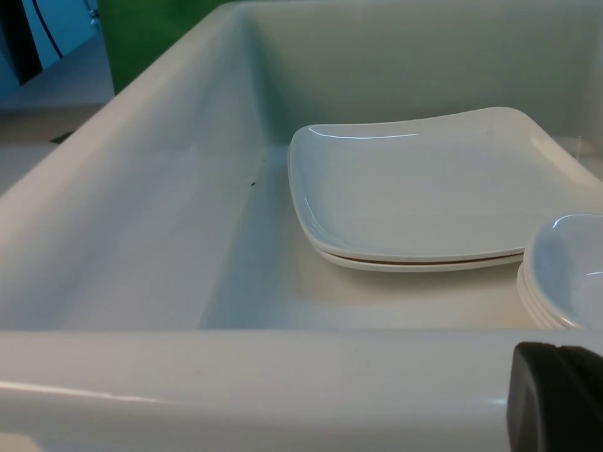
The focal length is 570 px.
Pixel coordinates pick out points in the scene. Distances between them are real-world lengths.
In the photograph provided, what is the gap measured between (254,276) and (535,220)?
0.215m

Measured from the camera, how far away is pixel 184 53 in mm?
414

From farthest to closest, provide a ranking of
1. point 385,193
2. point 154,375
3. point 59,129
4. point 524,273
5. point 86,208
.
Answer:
point 59,129, point 385,193, point 524,273, point 86,208, point 154,375

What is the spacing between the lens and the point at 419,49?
55.8 cm

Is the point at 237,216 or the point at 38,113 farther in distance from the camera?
the point at 38,113

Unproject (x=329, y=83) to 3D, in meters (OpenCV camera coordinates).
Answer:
(0.029, -0.147, 0.585)

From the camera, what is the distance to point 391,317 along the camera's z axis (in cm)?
36.1

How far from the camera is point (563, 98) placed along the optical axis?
568 millimetres

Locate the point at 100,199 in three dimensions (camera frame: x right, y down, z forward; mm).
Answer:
(-93, -12, 274)

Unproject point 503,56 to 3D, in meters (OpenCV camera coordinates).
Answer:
(0.200, -0.168, 0.554)

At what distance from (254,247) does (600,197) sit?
0.877 ft

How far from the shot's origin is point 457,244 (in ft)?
1.333

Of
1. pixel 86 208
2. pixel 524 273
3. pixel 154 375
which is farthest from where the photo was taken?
pixel 524 273

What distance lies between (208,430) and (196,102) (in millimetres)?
309

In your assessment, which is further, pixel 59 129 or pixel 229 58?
pixel 59 129

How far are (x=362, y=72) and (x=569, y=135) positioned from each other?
227 mm

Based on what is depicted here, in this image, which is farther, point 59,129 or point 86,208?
point 59,129

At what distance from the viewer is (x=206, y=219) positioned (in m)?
0.409

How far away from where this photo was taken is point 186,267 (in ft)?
1.196

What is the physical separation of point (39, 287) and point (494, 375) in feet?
0.564

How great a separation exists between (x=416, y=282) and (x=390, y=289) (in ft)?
0.064

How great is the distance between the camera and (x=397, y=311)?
0.365 meters

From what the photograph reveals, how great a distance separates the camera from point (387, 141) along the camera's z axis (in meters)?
0.551
